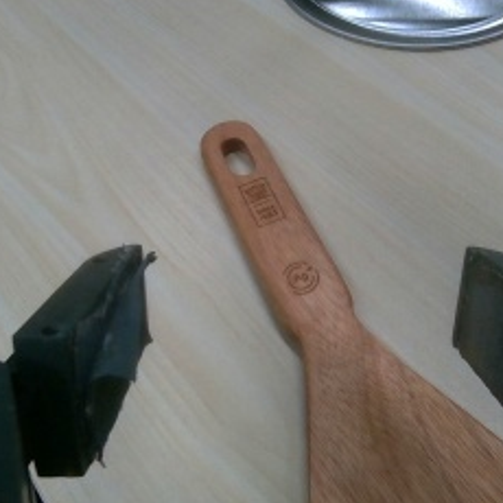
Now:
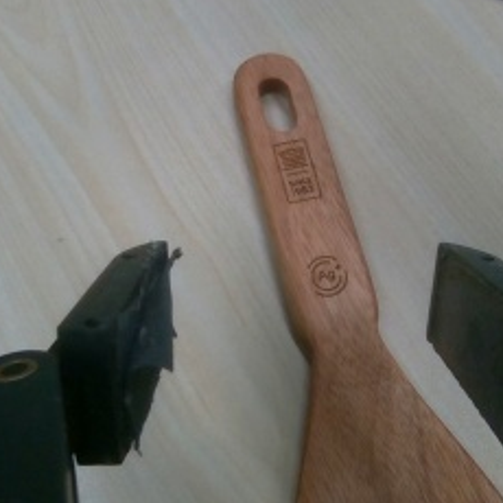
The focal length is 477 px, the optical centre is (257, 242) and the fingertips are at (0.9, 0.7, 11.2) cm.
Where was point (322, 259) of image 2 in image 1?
[294, 265]
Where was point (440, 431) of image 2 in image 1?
[431, 392]
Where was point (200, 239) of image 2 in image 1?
[188, 272]
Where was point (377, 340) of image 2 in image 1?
[354, 321]
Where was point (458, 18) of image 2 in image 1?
[375, 71]
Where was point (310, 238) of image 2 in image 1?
[281, 250]
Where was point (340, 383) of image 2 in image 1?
[329, 365]
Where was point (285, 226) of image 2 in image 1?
[258, 245]
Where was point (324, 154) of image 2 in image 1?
[282, 184]
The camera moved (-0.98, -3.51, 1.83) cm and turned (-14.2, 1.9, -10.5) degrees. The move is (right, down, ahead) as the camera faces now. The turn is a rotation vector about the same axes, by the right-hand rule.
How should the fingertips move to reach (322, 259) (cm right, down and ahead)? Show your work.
In image 1: (294, 265)
Lens distortion: small
Without the rotation = (294, 265) rotated by (14.2, -1.9, 10.5) degrees = (285, 151)
Shift in y = 151 − 259 = -108 px
Pixels from centre = 151 − 242 = -91 px
Depth = (focal length × move down − pixels from centre × move ahead) / shift = (477 × (-3.51) − (-91) × 1.83) / (-108) = (-1674.27 − (-166.53)) / (-108) = -1507.74 / (-108) = 14.0 cm
Right of the camera = (x − centre x) × depth / focal length = (322 − 257) × 14.0 / 477 = 1.9 cm
Down from the camera = (y − centre y) × depth / focal length = (259 − 242) × 14.0 / 477 = 0.5 cm
Offset = (right, down, depth) − fingertips = (1.9, 0.5, 14.0) − (0.9, 0.7, 11.2) = (1.0, -0.2, 2.8) cm
Is that point where the fingertips would close? no
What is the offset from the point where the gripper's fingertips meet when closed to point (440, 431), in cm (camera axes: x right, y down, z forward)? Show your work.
In image 1: (431, 392)
Lens distortion: small
Without the rotation = (431, 392) rotated by (14.2, -1.9, 10.5) degrees = (387, 294)
Shift in y = 294 − 431 = -137 px
Pixels from centre = 294 − 242 = 52 px
Depth = (focal length × move down − pixels from centre × move ahead) / shift = (477 × (-3.51) − 52 × 1.83) / (-137) = (-1674.27 − 95.16) / (-137) = -1769.43 / (-137) = 12.9 cm
Right of the camera = (x − centre x) × depth / focal length = (440 − 257) × 12.9 / 477 = 4.9 cm
Down from the camera = (y − centre y) × depth / focal length = (431 − 242) × 12.9 / 477 = 5.1 cm
Offset = (right, down, depth) − fingertips = (4.9, 5.1, 12.9) − (0.9, 0.7, 11.2) = (4.0, 4.4, 1.7) cm
Is that point where the fingertips would close? no
